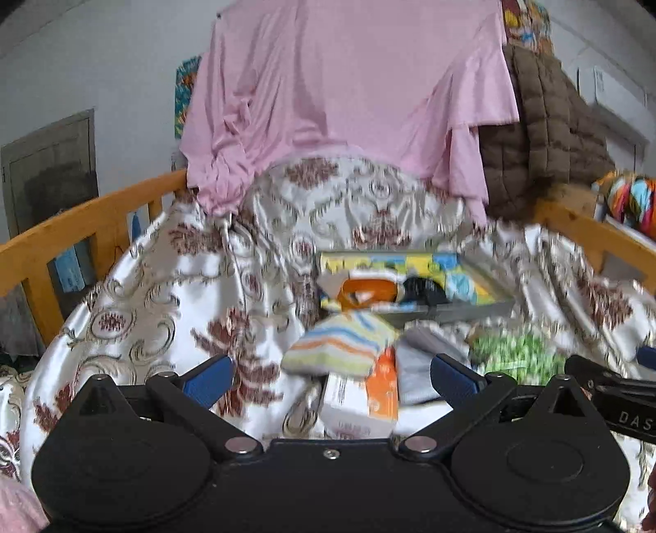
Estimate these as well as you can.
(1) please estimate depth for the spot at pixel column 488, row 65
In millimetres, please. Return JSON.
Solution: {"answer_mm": 737}
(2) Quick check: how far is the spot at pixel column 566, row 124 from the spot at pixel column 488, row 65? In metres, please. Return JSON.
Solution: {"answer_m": 0.332}
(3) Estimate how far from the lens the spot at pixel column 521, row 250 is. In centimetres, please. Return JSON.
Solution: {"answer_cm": 65.9}
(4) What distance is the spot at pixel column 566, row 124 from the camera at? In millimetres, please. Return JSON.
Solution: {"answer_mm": 618}
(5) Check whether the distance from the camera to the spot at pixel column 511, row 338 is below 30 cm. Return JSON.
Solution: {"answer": false}
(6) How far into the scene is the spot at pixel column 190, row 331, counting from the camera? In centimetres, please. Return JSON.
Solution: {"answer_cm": 32.3}
